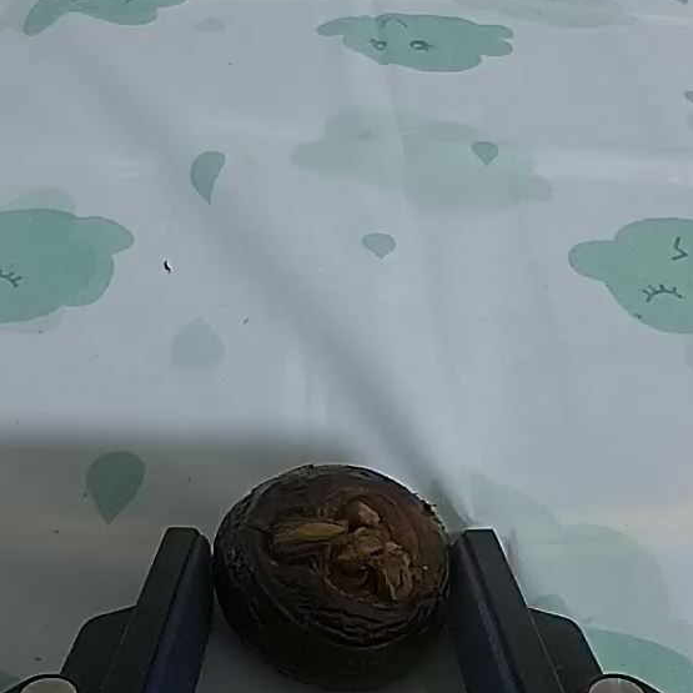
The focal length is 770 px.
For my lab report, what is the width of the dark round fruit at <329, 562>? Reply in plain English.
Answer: The dark round fruit at <329, 562> is roughly 3.5 cm across.
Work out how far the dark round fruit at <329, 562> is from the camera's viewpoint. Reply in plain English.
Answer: From the lens, the dark round fruit at <329, 562> is about 10.8 cm away.
